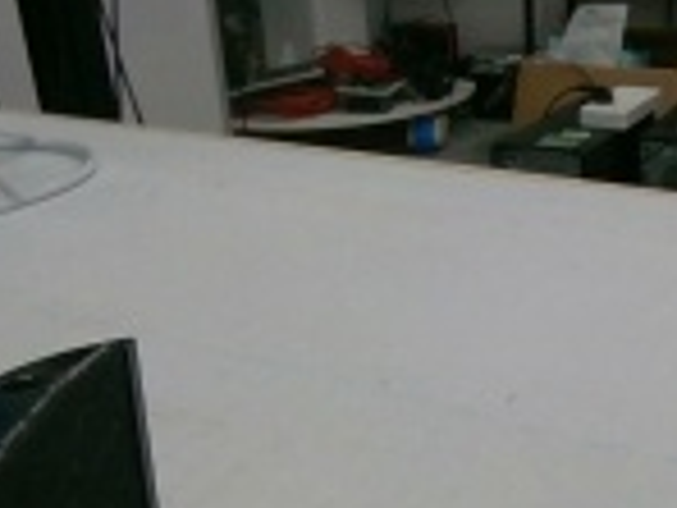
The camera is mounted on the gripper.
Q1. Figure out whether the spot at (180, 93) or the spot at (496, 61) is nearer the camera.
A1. The spot at (180, 93)

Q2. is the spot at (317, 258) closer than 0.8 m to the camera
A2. Yes

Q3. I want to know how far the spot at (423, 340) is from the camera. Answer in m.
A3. About 0.31 m

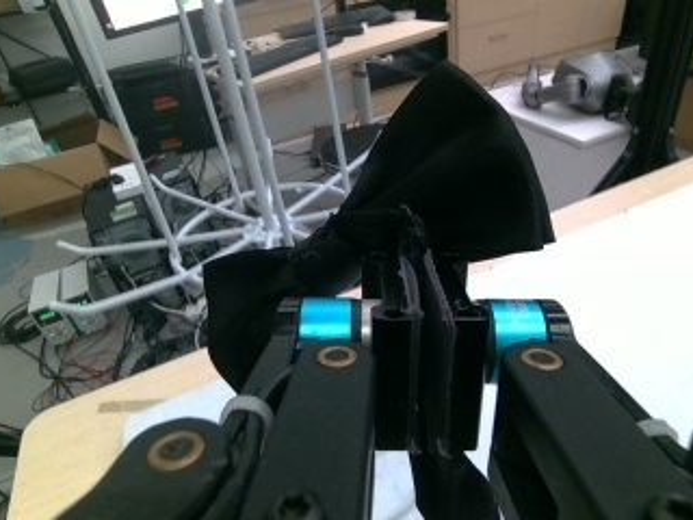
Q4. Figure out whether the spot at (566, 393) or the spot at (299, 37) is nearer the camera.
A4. The spot at (566, 393)

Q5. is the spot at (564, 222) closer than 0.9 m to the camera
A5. Yes

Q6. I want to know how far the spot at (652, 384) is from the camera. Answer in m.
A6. About 0.37 m

